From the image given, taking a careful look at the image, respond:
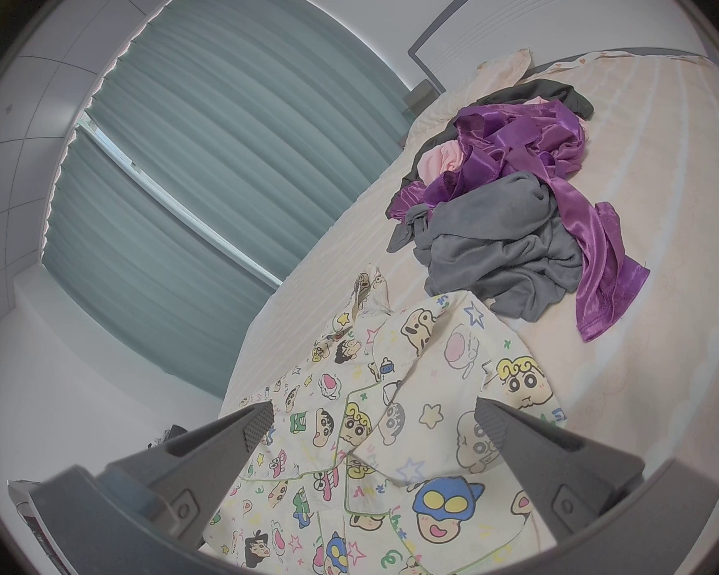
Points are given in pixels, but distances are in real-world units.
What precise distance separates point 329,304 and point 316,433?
29.5 cm

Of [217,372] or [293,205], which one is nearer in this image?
[293,205]

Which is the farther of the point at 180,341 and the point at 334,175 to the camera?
the point at 180,341

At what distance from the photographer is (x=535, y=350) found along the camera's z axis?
0.439 feet

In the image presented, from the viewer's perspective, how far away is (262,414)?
0.081 meters

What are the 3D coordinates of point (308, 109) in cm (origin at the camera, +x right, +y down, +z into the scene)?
(-35.3, -120.7, 119.9)

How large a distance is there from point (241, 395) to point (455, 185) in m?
0.813

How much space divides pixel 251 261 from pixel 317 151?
91.4 centimetres

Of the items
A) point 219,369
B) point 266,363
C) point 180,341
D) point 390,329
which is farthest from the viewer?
point 219,369

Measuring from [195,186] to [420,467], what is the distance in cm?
182.2

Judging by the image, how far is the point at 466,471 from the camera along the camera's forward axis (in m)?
0.110

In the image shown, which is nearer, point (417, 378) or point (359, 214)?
point (417, 378)

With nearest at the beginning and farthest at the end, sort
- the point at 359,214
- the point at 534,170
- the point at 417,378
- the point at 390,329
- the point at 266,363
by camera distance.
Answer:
1. the point at 534,170
2. the point at 417,378
3. the point at 390,329
4. the point at 266,363
5. the point at 359,214

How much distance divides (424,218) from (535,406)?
0.308 meters

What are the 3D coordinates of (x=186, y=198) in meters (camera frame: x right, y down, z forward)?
(-1.224, -0.637, 1.222)

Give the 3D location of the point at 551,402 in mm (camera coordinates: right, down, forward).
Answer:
(118, 70, 92)

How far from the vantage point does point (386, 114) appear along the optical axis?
1.329 meters

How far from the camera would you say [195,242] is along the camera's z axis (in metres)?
1.357

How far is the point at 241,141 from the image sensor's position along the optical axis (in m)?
1.186

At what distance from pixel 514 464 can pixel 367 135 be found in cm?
174.7

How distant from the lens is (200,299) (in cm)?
152.8

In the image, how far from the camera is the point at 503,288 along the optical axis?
167 millimetres

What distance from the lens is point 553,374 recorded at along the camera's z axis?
0.112 metres
